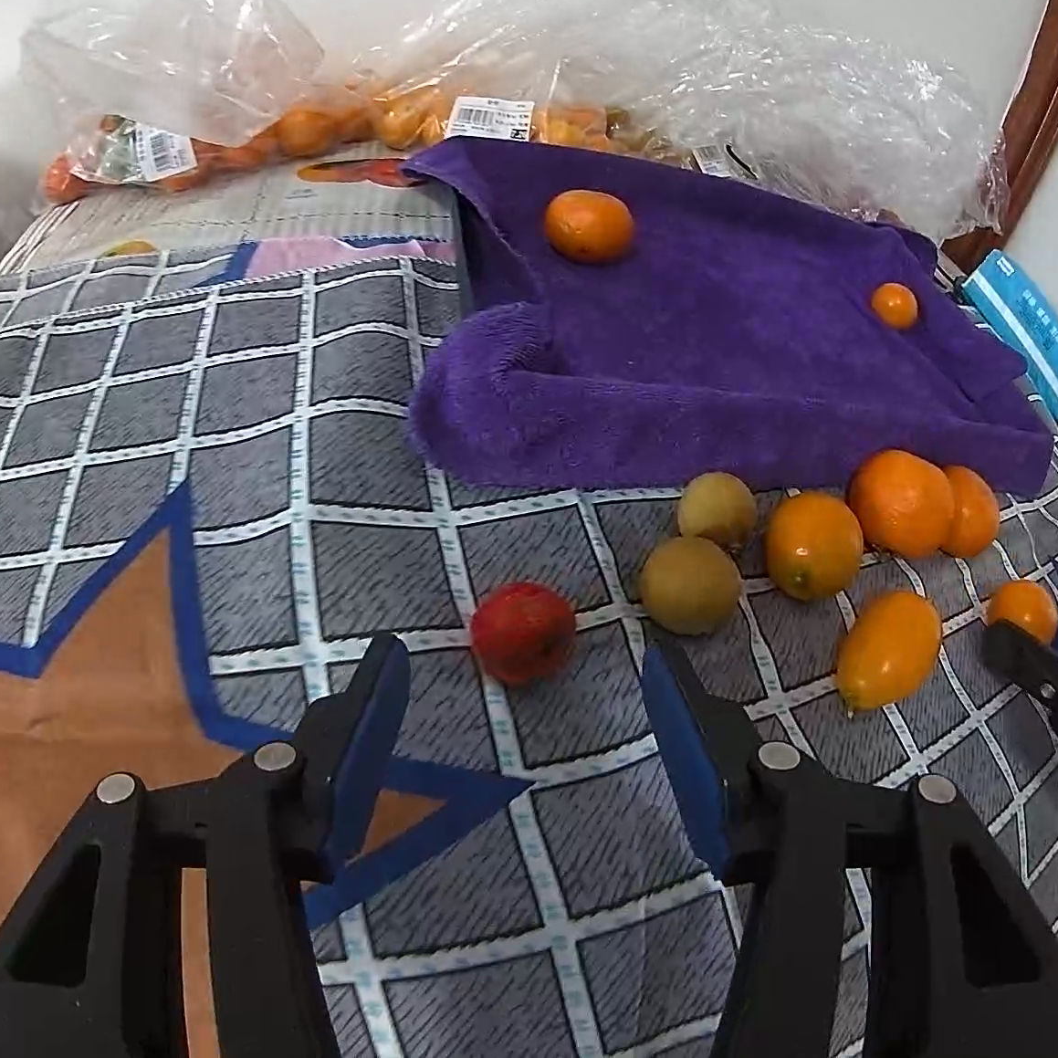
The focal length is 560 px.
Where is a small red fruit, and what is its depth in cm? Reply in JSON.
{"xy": [522, 631], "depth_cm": 12.6}
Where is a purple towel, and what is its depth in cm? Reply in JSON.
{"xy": [717, 364], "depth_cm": 22.0}
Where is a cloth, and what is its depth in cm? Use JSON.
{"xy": [78, 438], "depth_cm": 15.0}
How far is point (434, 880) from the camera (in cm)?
10.0
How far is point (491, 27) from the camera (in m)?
0.272
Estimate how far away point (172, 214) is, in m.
0.236
